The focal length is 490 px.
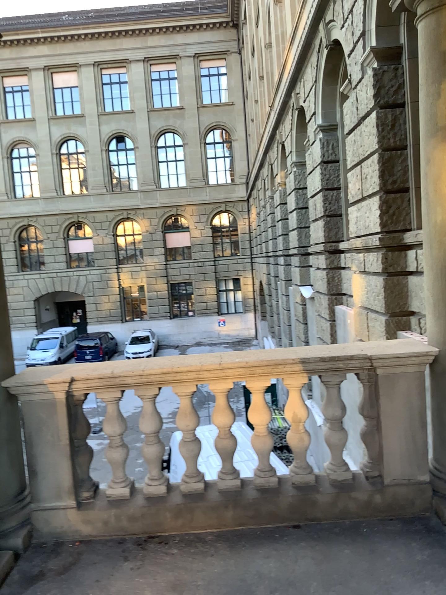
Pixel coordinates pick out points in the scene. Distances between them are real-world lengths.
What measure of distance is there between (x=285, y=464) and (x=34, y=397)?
5.08ft

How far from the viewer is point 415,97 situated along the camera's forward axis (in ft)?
9.86

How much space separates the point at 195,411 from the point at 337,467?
3.04 ft

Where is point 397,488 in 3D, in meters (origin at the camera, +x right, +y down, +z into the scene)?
(1.04, 1.17, 2.92)

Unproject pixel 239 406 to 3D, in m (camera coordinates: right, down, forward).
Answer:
(0.10, 0.70, 2.97)

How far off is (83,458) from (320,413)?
1472 millimetres

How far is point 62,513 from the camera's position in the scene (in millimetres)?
2938

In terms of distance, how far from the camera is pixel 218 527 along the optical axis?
288cm

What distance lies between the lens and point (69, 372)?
9.69 feet

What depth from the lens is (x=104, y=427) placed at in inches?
119

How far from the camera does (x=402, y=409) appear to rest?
114 inches

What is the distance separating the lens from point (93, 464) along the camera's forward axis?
3.03 metres

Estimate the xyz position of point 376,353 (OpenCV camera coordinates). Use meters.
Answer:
(0.89, 0.36, 2.84)

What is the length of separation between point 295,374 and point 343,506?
32.7 inches

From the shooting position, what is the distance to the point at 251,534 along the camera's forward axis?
2.82 m

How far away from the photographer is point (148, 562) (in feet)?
8.66

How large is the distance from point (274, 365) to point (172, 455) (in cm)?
84

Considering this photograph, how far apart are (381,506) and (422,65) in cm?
261
